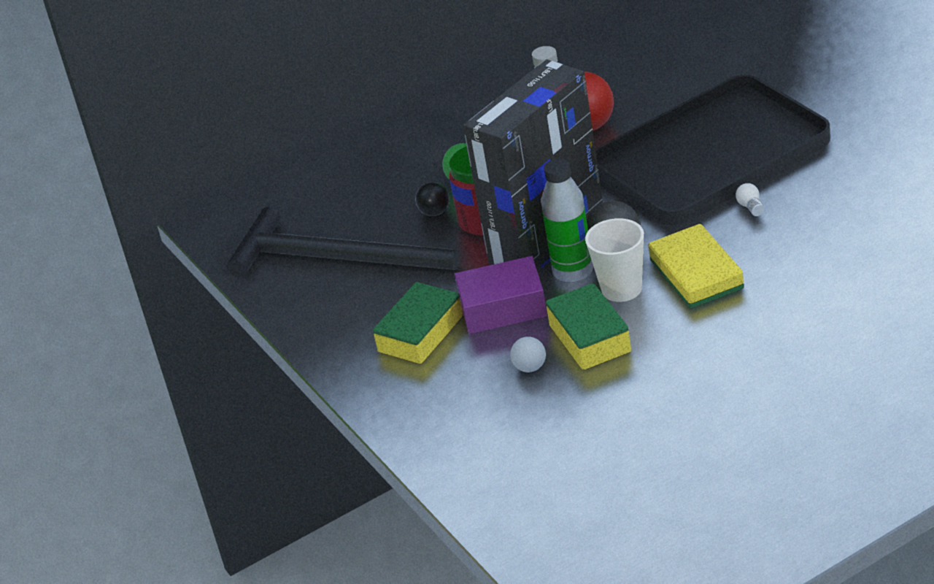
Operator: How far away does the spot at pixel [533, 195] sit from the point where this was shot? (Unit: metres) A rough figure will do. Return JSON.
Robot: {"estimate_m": 2.5}
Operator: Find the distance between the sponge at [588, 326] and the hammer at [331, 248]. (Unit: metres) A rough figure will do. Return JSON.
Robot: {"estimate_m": 0.4}
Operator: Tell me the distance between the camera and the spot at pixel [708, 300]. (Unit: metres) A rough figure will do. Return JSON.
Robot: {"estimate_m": 2.4}
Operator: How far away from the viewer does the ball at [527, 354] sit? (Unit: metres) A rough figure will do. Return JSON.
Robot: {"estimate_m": 2.4}
